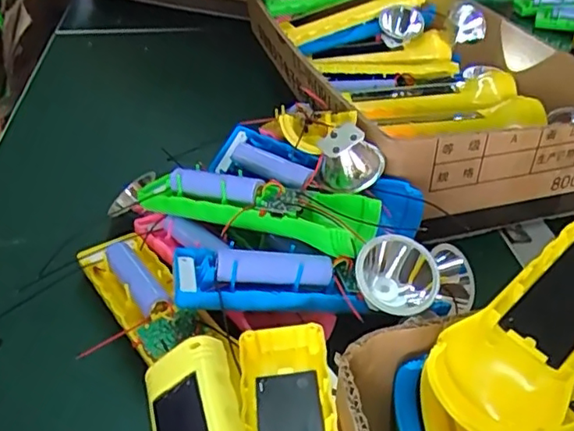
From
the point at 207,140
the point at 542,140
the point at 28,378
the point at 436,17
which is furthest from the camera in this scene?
the point at 207,140

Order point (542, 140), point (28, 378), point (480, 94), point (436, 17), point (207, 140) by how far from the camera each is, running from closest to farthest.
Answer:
1. point (28, 378)
2. point (542, 140)
3. point (480, 94)
4. point (436, 17)
5. point (207, 140)

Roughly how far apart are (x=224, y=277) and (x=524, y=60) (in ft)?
1.264

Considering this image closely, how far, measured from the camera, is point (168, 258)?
0.382m

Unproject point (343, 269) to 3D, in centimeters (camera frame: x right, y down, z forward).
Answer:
(3.3, 3.2, 34.8)

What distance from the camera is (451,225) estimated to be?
413mm

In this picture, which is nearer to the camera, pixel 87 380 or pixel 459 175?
pixel 87 380

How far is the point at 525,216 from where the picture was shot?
43.0cm

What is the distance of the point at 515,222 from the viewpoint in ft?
1.417

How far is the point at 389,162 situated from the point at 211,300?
145 millimetres

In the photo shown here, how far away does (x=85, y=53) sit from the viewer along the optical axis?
0.705 metres

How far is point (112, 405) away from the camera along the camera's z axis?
0.317 meters

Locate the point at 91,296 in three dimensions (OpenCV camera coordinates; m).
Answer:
(-0.121, 0.050, 0.367)

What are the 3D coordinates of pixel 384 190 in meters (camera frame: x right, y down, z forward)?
(0.060, -0.015, 0.365)

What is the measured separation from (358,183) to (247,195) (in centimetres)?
6.8

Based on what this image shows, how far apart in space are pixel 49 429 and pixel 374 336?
0.184 metres

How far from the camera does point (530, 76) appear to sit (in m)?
0.525

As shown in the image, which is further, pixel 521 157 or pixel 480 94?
pixel 480 94

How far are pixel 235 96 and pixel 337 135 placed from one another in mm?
349

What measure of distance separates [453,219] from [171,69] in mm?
433

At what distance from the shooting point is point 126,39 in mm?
705

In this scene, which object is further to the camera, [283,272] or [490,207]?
[490,207]

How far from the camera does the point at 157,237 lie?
1.289ft
